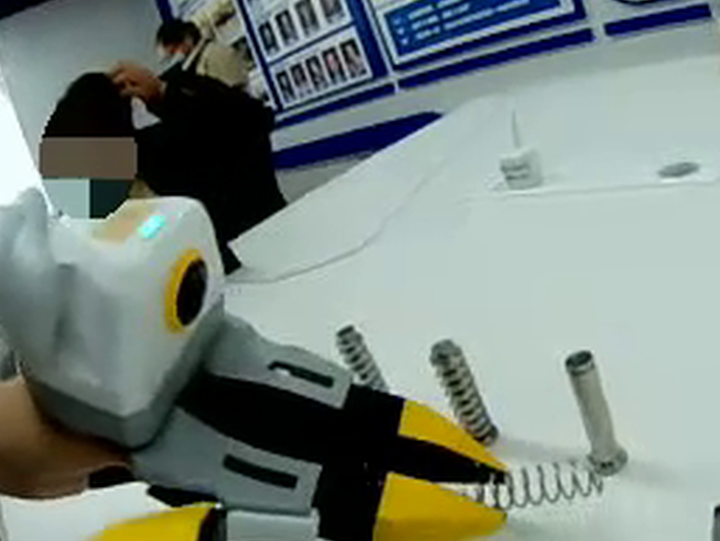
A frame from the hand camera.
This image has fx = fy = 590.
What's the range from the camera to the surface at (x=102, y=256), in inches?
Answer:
6.4 in
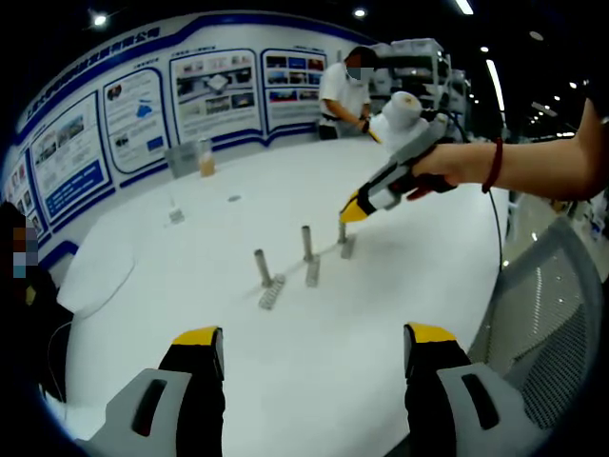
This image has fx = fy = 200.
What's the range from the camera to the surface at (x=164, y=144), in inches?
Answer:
59.3 in
